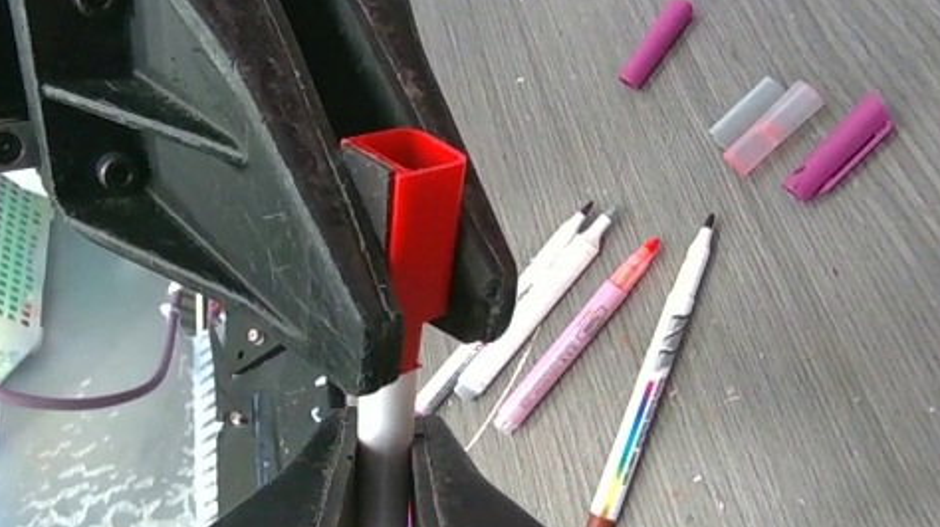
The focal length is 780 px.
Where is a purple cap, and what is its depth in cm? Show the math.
Location: (677, 14)
Edges: (628, 85), (686, 0)
Size in pixels = sqrt((686 - 628)**2 + (85 - 0)**2) = 103 px
Actual size ~ 4.3 cm
Depth = focal length * actual size / size in pixels = 780 * 4.3 / 103 = 32.6 cm
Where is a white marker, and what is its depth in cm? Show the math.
Location: (580, 252)
Edges: (461, 397), (616, 209)
Size in pixels = sqrt((616 - 461)**2 + (397 - 209)**2) = 244 px
Actual size ~ 11.0 cm
Depth = focal length * actual size / size in pixels = 780 * 11.0 / 244 = 35.2 cm
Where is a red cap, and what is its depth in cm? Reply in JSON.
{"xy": [427, 169], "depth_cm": 9.9}
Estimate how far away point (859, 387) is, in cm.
25.8
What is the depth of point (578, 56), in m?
0.388
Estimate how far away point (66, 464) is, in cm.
64.0
